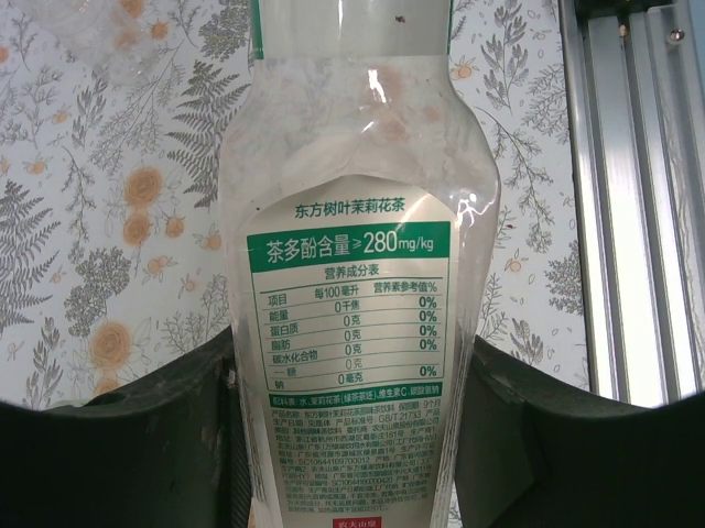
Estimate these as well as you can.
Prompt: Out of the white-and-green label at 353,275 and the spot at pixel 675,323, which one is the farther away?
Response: It would be the spot at pixel 675,323.

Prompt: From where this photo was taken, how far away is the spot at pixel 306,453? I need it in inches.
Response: 3.8 in.

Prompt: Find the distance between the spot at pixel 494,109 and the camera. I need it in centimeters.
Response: It's roughly 34.8 cm from the lens.

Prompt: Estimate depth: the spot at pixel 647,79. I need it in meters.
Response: It's roughly 0.328 m from the lens.

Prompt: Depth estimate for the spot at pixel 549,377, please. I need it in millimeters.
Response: Around 87 mm.

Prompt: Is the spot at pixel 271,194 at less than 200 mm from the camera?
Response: Yep

